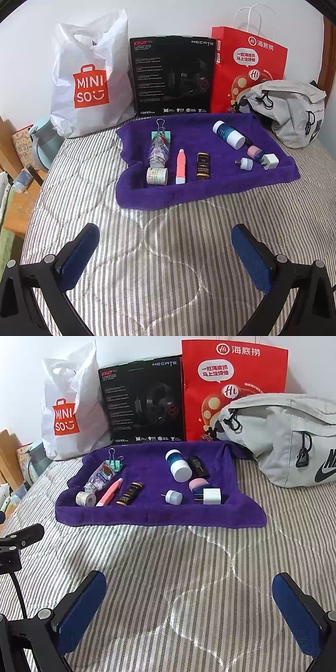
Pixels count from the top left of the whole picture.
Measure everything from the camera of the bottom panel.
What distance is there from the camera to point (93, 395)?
0.419 metres

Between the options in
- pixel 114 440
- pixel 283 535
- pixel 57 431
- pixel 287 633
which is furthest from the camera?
pixel 114 440

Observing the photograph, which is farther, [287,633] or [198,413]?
[198,413]

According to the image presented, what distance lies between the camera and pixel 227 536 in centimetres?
28.3

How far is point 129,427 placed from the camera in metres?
0.495

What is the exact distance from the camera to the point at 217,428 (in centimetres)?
42.0

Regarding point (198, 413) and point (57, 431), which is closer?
point (198, 413)

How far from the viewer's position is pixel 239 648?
0.548 ft

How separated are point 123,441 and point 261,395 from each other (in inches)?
15.11

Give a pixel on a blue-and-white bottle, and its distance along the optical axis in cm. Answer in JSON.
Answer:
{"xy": [179, 466], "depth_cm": 36.2}

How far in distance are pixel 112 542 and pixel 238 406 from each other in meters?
0.328

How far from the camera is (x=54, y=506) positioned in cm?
40.0

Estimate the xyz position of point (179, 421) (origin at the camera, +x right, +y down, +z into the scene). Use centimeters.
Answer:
(2.3, -20.6, 45.5)

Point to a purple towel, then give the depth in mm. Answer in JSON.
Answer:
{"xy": [153, 516], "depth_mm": 303}

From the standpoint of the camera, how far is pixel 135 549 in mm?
289

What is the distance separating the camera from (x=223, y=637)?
181 mm

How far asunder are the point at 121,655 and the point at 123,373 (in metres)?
0.540

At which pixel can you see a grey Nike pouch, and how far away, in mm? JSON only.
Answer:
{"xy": [296, 440], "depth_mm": 270}

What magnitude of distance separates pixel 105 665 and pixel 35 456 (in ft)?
2.143

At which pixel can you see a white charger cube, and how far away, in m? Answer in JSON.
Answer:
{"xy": [211, 496], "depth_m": 0.307}

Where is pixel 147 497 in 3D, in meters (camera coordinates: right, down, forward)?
(-0.038, -0.013, 0.363)
